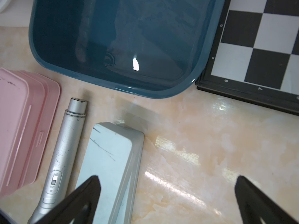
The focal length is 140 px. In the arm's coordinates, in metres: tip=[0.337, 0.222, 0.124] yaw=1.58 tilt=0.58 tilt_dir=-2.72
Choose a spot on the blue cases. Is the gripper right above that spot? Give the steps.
Blue cases: pixel (106, 160)
Spot straight below the gripper: (188, 149)
Gap right in the image ≈ -0.101 m
Gap up in the image ≈ -0.010 m
Image right, in the arm's axes = (cos(yaw), sin(yaw)) = (cos(1.58), sin(1.58)) = (-0.009, 1.000)
Image up, in the arm's axes = (-sin(yaw), cos(yaw)) = (-1.000, -0.009)
Move = gap right × image right + gap up × image up = -0.101 × (-0.009, 1.000) + (-0.010) × (-1.000, -0.009) = (0.011, -0.101) m
New position = tip + move = (0.337, 0.222) + (0.011, -0.101) = (0.348, 0.121) m
Distance to move = √(0.011² + (-0.101)²) = 0.102 m
Lined up (within 0.02 m)? 0.102 ≥ 0.02, so no
